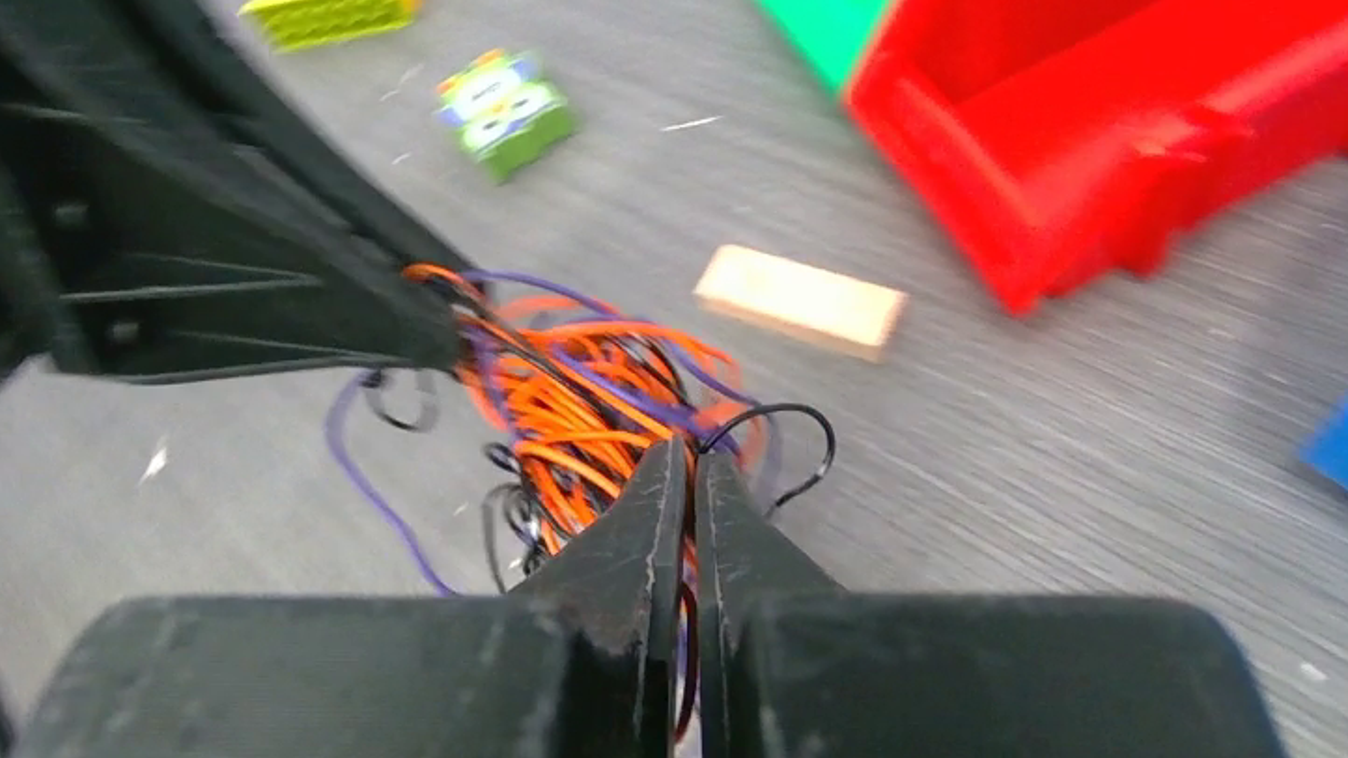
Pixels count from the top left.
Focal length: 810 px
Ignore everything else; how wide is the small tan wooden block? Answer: 2.7 cm
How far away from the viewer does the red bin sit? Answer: 32.5 cm
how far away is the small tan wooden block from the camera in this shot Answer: 30.8 cm
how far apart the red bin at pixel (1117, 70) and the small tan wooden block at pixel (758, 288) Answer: 17.4 cm
